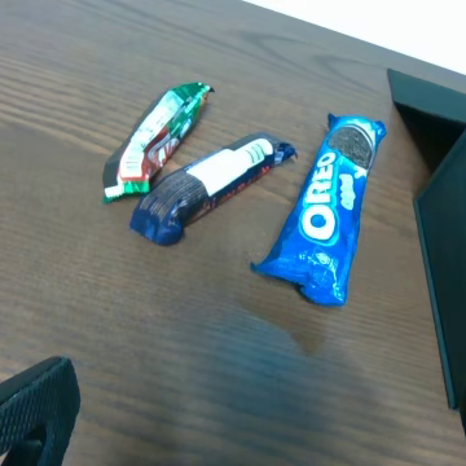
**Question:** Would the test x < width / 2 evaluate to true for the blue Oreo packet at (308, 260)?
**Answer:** no

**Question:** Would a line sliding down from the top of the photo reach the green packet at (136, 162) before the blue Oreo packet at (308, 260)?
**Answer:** yes

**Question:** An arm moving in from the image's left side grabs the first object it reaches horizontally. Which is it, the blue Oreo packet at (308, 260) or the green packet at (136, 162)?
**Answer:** the green packet

